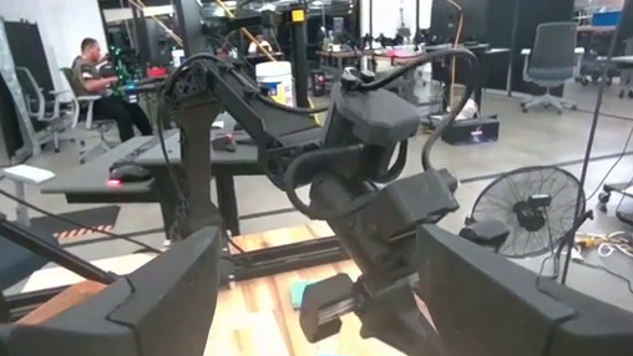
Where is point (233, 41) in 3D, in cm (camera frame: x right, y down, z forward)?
(-27.8, -45.4, 132.2)

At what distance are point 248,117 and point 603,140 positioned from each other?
4.605 m

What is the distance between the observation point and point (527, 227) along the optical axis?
2.104 meters

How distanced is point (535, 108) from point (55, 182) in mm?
5669

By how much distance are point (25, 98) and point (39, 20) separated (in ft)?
3.465

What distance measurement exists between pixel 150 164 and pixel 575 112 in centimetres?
546.2

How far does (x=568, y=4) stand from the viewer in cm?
484.8

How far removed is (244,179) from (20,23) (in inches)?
149.01

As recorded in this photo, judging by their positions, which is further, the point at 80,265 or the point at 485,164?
the point at 485,164

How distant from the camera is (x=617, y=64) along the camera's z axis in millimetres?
2584

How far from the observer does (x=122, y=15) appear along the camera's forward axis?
15.493 ft

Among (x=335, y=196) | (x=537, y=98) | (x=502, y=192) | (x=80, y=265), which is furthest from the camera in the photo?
(x=537, y=98)

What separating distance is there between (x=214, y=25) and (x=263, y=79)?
0.275 meters

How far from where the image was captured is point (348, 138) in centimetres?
34.2

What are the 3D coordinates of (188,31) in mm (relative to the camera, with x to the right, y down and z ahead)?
(-357, -408, 1094)

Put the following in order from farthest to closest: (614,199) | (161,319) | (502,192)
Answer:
(614,199)
(502,192)
(161,319)

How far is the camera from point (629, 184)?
9.256 ft

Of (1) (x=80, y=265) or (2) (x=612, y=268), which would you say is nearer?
(1) (x=80, y=265)

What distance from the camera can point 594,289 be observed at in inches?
81.70

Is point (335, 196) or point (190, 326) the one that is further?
point (335, 196)

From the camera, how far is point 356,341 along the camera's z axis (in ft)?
2.047

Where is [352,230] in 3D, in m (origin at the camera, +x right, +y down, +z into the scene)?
(0.028, 0.043, 0.336)

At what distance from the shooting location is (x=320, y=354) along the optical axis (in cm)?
60.1
